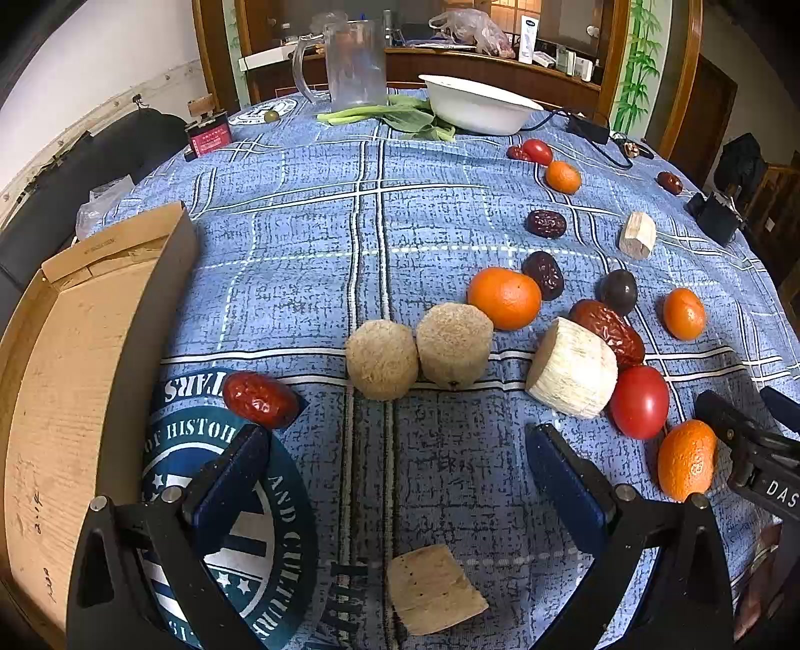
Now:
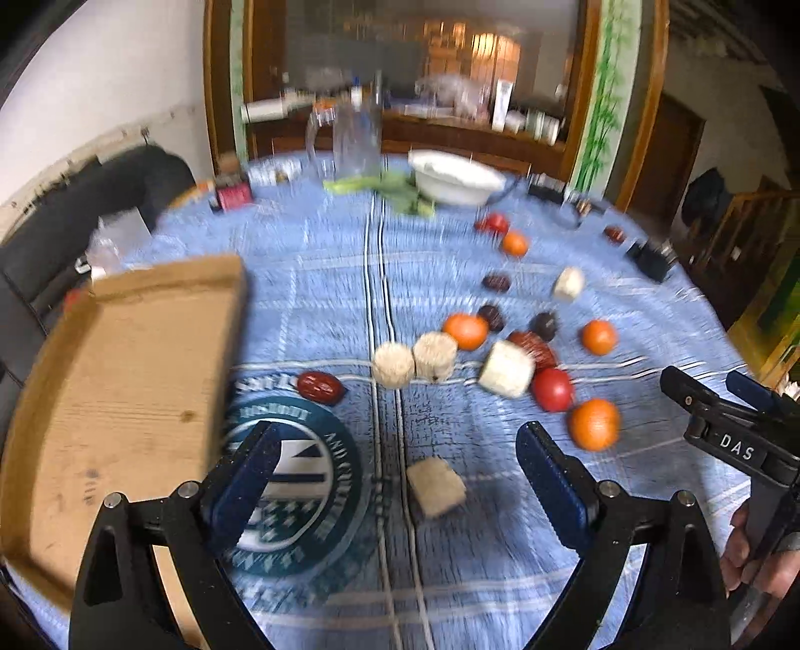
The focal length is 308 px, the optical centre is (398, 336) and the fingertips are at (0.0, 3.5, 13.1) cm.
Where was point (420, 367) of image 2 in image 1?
[429, 362]
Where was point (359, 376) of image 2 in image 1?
[326, 377]
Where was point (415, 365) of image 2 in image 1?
[420, 359]
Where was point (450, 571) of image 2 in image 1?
out of view
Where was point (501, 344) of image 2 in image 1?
[564, 321]
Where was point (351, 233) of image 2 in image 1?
[342, 164]
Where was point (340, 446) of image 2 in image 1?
[287, 501]
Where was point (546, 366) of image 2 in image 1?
[630, 360]
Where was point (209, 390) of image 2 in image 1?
[111, 398]
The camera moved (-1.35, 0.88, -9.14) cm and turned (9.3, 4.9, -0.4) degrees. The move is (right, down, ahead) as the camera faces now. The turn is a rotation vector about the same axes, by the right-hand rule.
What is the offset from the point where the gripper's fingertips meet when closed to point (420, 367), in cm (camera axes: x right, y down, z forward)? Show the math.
Same point in image 1: (429, 362)
Lens distortion: small
With the camera's turn undone = (429, 362) rotated by (-9.3, -4.9, 0.4) degrees = (403, 413)
Parallax in y = 413 - 367 = 46 px
Pixels from centre = 413 - 336 = 77 px
Depth = (focal length * move down - pixels from centre * move ahead) / parallax = (308 * 0.88 - 77 * (-9.14)) / 46 = (271.04 - (-703.78)) / 46 = 974.82 / 46 = 21.2 cm
Right of the camera = (x - centre x) * depth / focal length = (420 - 398) * 21.2 / 308 = 1.5 cm
Down from the camera = (y - centre y) * depth / focal length = (367 - 336) * 21.2 / 308 = 2.1 cm
From the fingertips = (right, down, depth) - fingertips = (1.5, 2.1, 21.2) - (0.0, 3.5, 13.1) = (1.5, -1.4, 8.1) cm
Would closing now pinch that exact spot? no
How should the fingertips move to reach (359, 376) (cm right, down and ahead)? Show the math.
Same point in image 1: (326, 377)
Lens distortion: small
With the camera's turn undone = (326, 377) rotated by (-9.3, -4.9, 0.4) degrees = (294, 431)
Parallax in x = 294 - 359 = -65 px
Pixels from centre = 294 - 398 = -104 px
Depth = (focal length * move right - pixels from centre * move ahead) / parallax = (308 * (-1.35) - (-104) * (-9.14)) / (-65) = (-415.8 - 950.56) / (-65) = -1366.36 / (-65) = 21.0 cm
Right of the camera = (x - centre x) * depth / focal length = (359 - 398) * 21.0 / 308 = -2.7 cm
Down from the camera = (y - centre y) * depth / focal length = (376 - 336) * 21.0 / 308 = 2.7 cm
From the fingertips = (right, down, depth) - fingertips = (-2.7, 2.7, 21.0) - (0.0, 3.5, 13.1) = (-2.7, -0.8, 7.9) cm
Would closing now pinch that exact spot? no
